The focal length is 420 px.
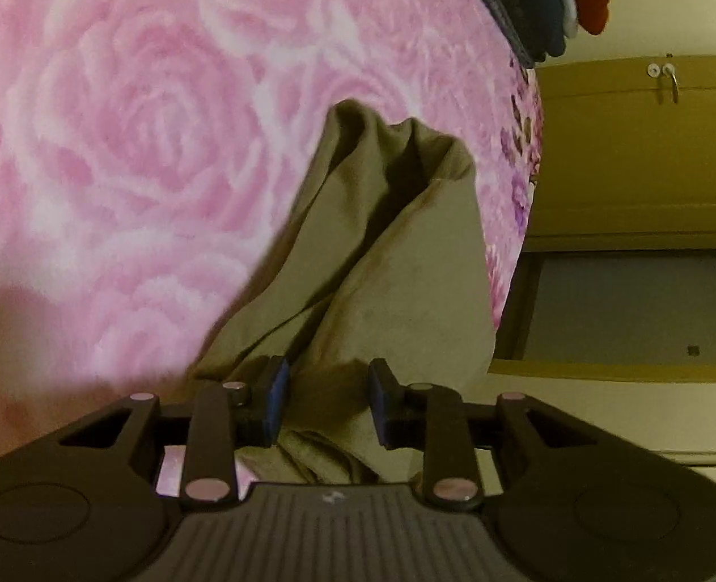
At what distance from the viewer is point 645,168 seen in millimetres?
1374

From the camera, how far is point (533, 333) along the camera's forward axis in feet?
8.947

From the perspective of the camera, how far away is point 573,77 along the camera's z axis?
4.362 feet

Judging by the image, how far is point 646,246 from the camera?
1.617 m

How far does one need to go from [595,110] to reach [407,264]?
5.318 ft

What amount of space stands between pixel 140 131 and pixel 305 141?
94 mm

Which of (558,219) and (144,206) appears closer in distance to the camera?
(144,206)

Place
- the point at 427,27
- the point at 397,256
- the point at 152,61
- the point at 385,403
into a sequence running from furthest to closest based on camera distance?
the point at 427,27 → the point at 397,256 → the point at 152,61 → the point at 385,403

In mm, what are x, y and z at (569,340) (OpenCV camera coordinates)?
(1397, 342, 2535)

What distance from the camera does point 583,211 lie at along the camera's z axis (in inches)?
65.82

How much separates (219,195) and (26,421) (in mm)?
120

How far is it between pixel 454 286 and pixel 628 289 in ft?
9.761

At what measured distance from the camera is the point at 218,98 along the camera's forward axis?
0.166 meters

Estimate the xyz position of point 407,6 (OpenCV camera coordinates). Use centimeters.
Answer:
(4.7, -24.8, 30.9)

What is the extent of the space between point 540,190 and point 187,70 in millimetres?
1835

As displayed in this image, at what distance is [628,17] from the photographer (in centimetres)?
105.6

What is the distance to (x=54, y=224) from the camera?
114mm

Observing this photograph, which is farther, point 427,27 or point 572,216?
point 572,216

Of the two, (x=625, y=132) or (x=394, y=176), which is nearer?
(x=394, y=176)

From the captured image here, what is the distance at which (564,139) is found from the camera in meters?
1.500

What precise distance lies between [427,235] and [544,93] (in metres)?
1.600

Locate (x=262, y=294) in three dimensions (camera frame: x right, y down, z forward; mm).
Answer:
(-40, 1, 177)

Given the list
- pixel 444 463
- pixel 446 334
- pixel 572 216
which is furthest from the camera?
pixel 572 216
